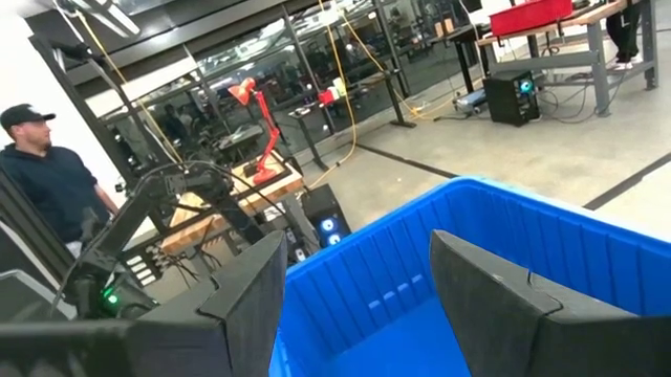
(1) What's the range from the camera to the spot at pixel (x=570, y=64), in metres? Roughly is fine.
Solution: 2.95 m
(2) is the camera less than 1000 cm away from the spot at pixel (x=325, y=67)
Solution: Yes
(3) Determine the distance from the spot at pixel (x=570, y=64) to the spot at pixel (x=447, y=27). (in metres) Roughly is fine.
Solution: 1.70 m
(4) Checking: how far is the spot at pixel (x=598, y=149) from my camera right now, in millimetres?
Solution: 2512 mm
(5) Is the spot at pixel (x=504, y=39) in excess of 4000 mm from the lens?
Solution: No
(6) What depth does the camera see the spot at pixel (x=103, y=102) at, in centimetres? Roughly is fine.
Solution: 460 cm
